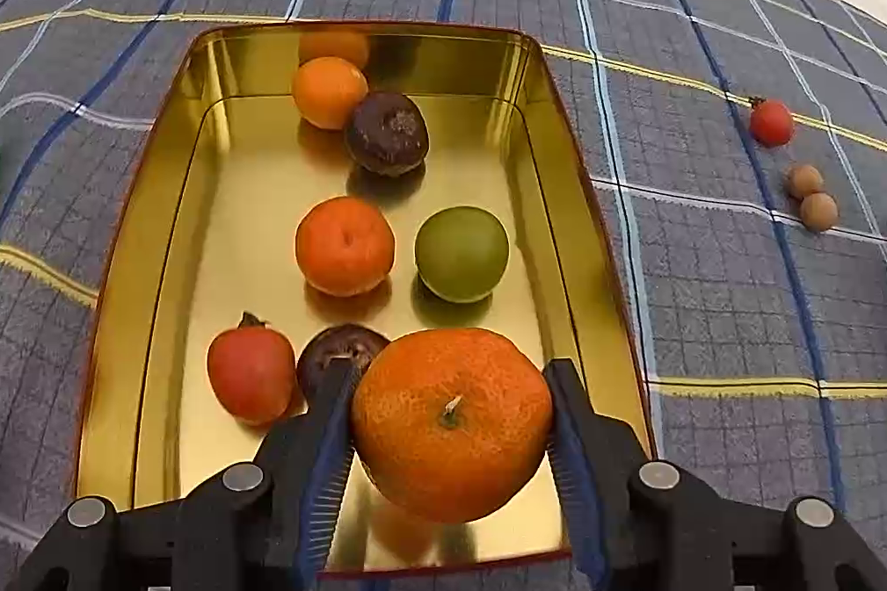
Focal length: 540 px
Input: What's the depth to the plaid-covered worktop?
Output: 22.7 cm.
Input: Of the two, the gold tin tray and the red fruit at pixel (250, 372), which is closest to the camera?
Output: The red fruit.
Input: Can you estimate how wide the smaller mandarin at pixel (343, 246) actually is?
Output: 3.9 cm.
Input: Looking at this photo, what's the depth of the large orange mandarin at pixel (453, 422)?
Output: 8.9 cm.
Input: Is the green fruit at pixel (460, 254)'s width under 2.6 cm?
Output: No.
